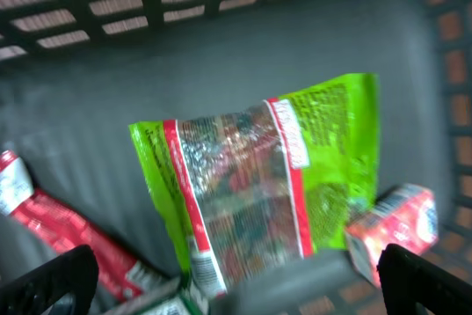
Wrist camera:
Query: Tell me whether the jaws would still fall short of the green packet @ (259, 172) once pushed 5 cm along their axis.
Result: yes
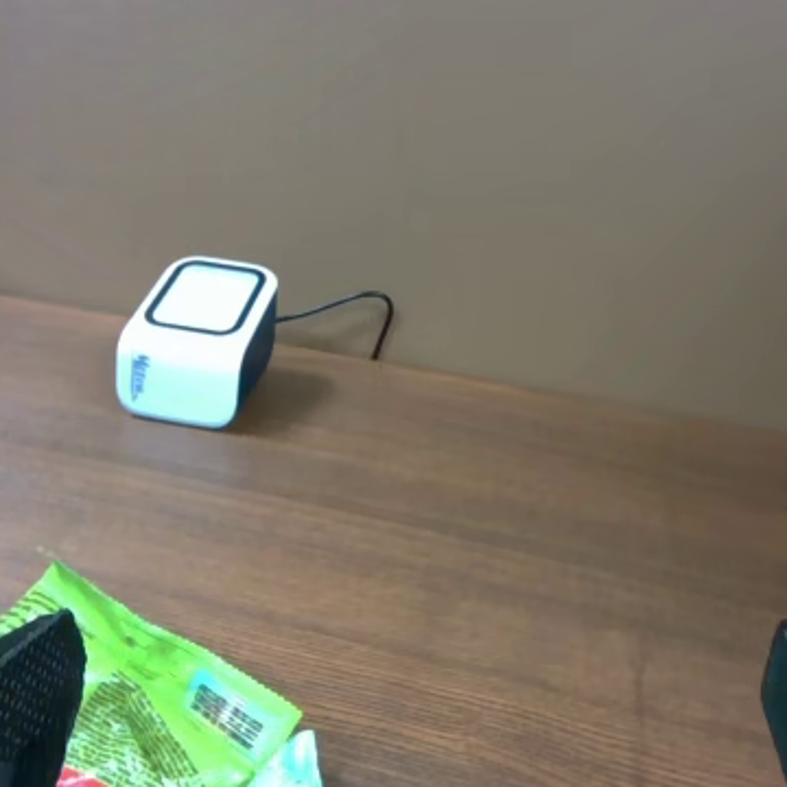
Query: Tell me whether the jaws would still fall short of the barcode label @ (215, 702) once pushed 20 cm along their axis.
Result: no
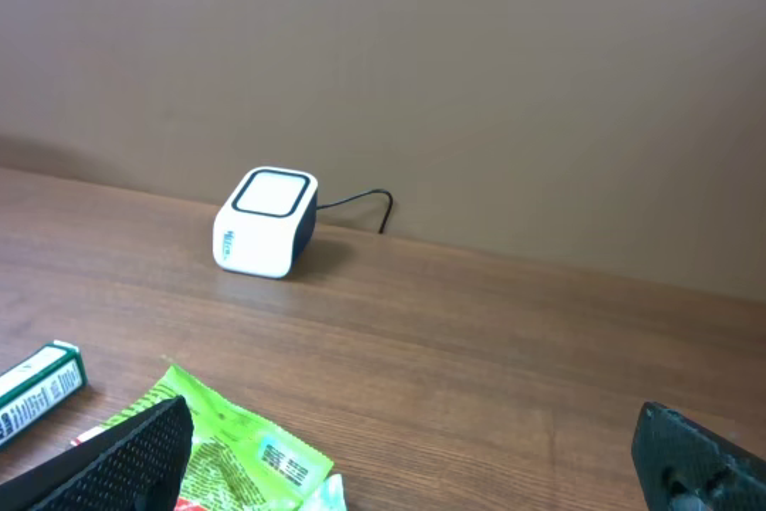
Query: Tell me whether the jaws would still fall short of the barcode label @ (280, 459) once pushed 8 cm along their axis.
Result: yes
